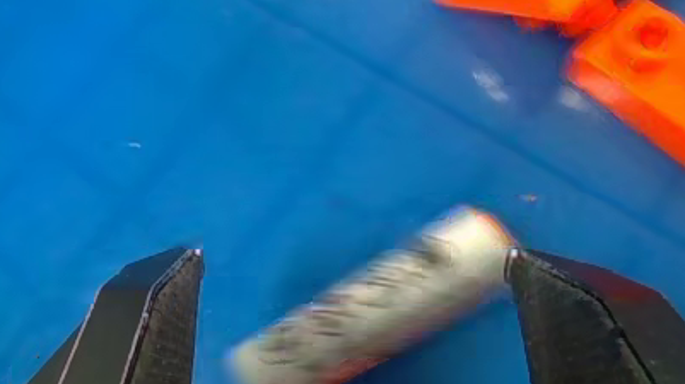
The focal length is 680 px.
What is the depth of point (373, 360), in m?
0.115
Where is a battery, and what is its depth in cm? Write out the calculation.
Pixel: (368, 309)
Endpoints: (352, 276), (400, 351)
Size in the image = sqrt((400 - 352)**2 + (351 - 276)**2) = 89 px
Physical size ~ 1.5 cm
Depth = focal length * physical size / size in the image = 680 * 1.5 / 89 = 11.5 cm
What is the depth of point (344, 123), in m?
0.142
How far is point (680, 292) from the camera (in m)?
0.118
